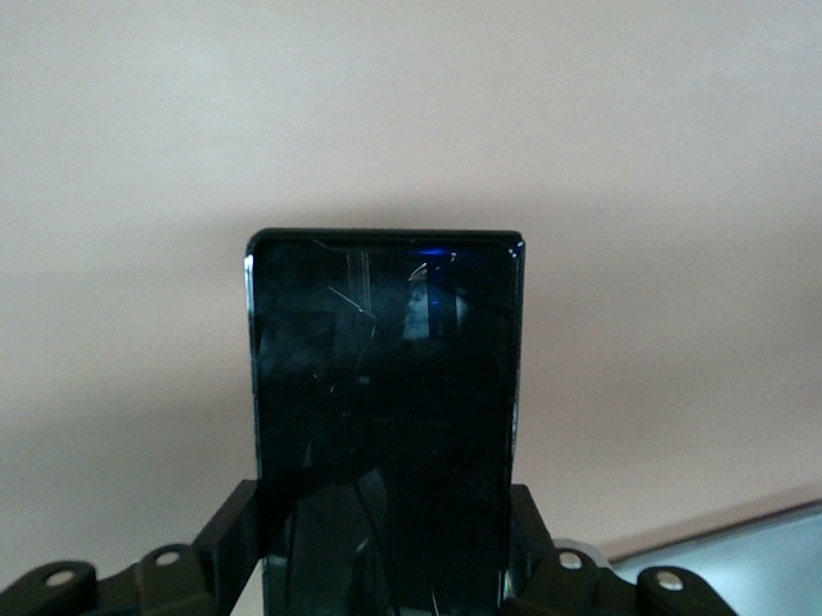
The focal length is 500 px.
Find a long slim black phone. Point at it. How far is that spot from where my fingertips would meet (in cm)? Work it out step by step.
Where the fingertips would meet: pixel (383, 501), depth: about 16.4 cm
Long slim black phone: pixel (387, 330), depth: about 12.5 cm
Ahead = object depth - fingertip depth = 12.5 - 16.4 = -3.9 cm
Right of the fingertips: about 0.3 cm
Down from the fingertips: about -5.8 cm
Total distance = sqrt(ahead^2 + right^2 + down^2) = sqrt((-3.9)^2 + 0.3^2 + (-5.8)^2) = 7.0 cm
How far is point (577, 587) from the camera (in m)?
0.100
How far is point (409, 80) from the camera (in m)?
0.235
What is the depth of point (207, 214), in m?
0.236
